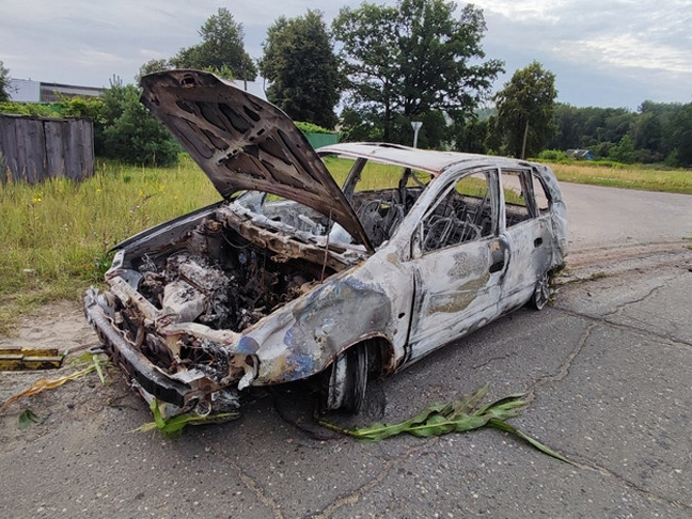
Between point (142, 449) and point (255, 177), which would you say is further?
point (255, 177)

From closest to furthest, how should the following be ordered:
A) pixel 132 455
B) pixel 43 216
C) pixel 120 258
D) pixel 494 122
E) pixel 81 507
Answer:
pixel 81 507, pixel 132 455, pixel 120 258, pixel 43 216, pixel 494 122

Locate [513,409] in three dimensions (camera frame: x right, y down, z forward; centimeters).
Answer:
(114, 103, 334)

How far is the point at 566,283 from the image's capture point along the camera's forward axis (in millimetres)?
6266

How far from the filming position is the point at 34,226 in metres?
5.64

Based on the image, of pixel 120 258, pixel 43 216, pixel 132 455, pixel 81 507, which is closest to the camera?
pixel 81 507

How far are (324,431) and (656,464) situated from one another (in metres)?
1.96

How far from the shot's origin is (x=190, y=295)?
3.06m

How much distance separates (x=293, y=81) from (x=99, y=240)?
118 feet

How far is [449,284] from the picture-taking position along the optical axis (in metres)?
3.45

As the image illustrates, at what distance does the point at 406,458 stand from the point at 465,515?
0.45 metres

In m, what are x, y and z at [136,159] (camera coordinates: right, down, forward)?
(-5.83, -2.77, 12.66)

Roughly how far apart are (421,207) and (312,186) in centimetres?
80

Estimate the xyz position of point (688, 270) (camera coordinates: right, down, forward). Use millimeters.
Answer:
(4977, 164, 7333)

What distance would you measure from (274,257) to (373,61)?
43809 millimetres

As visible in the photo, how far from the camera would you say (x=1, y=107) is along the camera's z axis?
15.1m

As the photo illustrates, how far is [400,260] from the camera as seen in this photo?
10.1 feet

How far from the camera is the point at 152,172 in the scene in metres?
10.9

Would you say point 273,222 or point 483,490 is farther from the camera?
point 273,222

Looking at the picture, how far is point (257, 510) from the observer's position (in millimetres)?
2264

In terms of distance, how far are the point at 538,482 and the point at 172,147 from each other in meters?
12.8

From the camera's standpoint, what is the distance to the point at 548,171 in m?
5.28

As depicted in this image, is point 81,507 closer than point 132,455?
Yes
